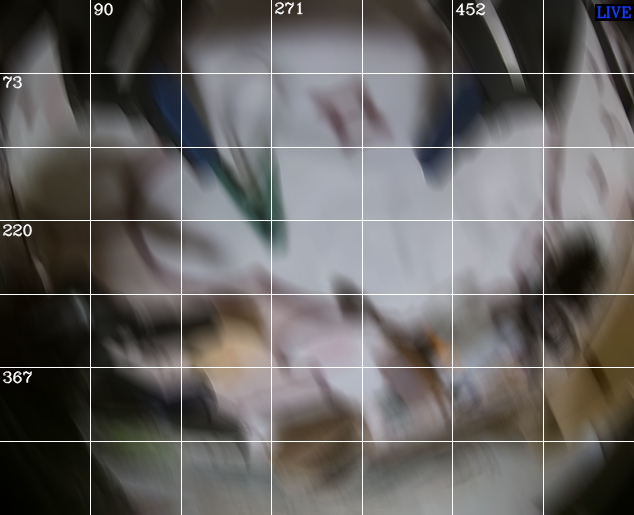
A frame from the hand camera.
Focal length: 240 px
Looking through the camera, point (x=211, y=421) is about 7.9 inches away.
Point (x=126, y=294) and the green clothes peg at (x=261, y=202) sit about 5.1 inches from each other.
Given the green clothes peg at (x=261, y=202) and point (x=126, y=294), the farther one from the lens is point (x=126, y=294).
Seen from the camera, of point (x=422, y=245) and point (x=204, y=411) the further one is point (x=204, y=411).
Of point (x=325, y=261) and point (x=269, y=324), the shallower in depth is point (x=325, y=261).
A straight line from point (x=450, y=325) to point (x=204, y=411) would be 10.2 inches long.
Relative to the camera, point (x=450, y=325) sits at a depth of 6.0 inches.
